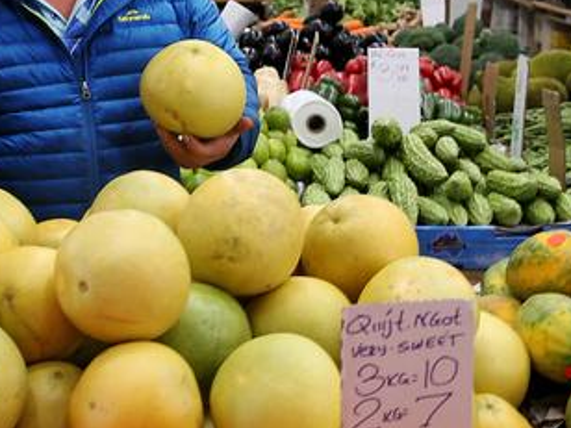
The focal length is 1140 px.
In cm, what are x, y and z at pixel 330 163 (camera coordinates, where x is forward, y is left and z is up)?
(364, -14, 16)

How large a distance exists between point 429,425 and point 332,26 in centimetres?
458

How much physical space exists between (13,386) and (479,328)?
0.68 m

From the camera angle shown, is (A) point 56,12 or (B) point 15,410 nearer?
(B) point 15,410

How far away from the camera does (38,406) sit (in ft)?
4.59

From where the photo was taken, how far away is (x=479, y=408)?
4.98ft

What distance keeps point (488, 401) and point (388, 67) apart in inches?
93.5

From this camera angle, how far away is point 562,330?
1.77 m

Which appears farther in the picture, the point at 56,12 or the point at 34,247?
the point at 56,12

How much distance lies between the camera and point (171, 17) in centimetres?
255

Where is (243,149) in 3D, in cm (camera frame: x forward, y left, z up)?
(243, 9, 14)

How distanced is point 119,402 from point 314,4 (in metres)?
6.52

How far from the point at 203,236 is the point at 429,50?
4798 mm

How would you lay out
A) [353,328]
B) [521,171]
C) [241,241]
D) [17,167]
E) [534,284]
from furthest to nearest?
[521,171] → [17,167] → [534,284] → [241,241] → [353,328]

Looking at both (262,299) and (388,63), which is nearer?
(262,299)

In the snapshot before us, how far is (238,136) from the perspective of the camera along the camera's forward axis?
7.38 feet

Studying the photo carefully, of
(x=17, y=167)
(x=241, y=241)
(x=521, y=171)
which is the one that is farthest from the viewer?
(x=521, y=171)

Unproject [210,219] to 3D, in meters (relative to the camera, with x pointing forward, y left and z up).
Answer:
(1.52, 0.10, -0.01)

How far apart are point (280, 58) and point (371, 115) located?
1.80 m

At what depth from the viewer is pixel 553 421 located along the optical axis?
5.87 feet

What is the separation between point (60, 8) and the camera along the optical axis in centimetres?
250

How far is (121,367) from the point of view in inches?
52.7

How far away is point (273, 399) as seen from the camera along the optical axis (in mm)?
1342
